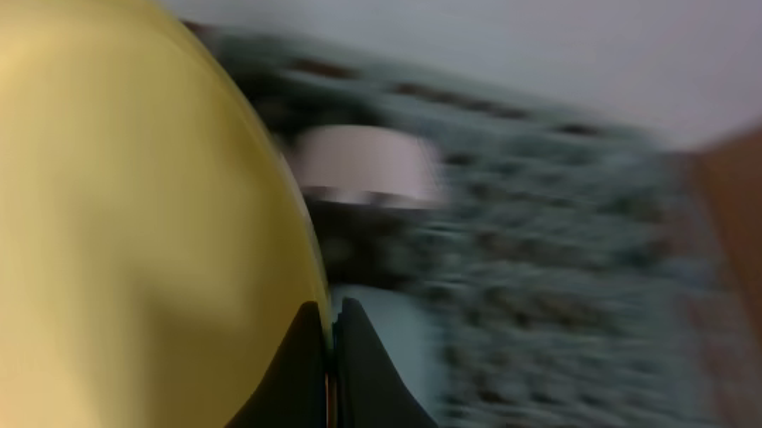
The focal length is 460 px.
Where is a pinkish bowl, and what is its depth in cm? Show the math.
Location: (359, 163)
Edge pixels: (365, 202), (373, 126)
Span in pixels = sqrt((373 - 365)^2 + (202 - 126)^2) = 76 px
Physical span ≈ 6.3 cm
Distance = focal length * physical span / span in pixels = 460 * 6.3 / 76 = 38.1 cm
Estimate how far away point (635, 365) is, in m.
0.461
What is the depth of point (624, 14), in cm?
42.7
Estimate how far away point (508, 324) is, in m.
0.442
